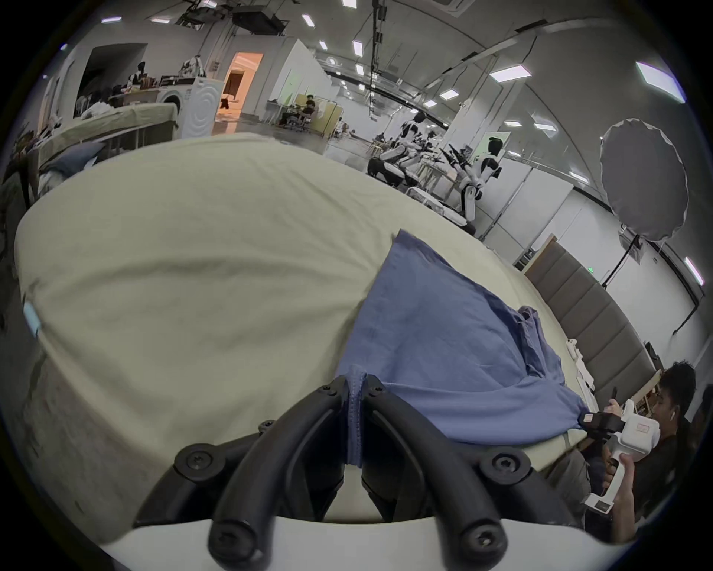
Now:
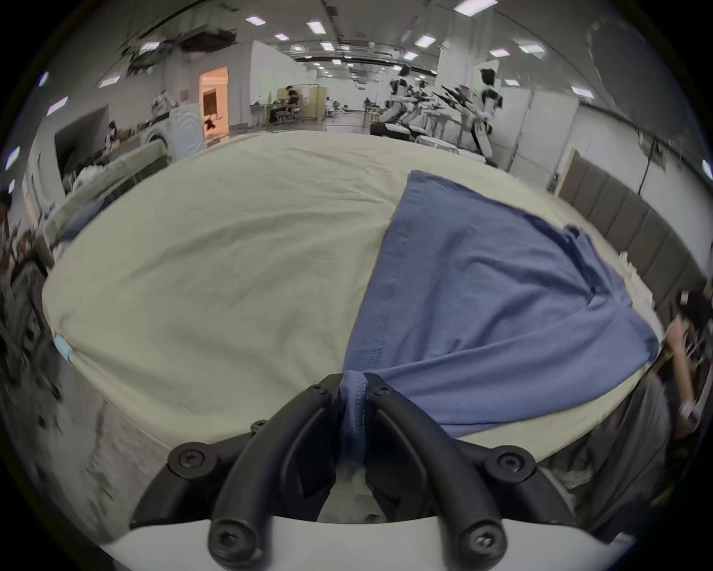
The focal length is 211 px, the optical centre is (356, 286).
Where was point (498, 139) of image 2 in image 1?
[484, 205]
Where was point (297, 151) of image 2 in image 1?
[300, 179]
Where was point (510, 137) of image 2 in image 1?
[496, 206]
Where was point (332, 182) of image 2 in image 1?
[327, 232]
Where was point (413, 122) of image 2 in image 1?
[410, 168]
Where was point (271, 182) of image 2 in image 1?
[271, 212]
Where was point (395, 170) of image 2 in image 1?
[385, 230]
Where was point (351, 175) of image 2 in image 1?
[345, 227]
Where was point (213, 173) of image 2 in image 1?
[216, 174]
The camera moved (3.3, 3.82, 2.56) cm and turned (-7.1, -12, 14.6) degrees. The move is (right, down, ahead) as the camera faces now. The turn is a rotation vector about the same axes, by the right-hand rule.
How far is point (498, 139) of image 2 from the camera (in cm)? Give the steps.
In image 1: (484, 205)
Lens distortion: too large to triangulate
Depth by eye ≈ 263.4 cm
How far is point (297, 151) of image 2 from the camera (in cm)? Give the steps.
In image 1: (300, 179)
Lens distortion: too large to triangulate
Depth by eye ≈ 44.9 cm
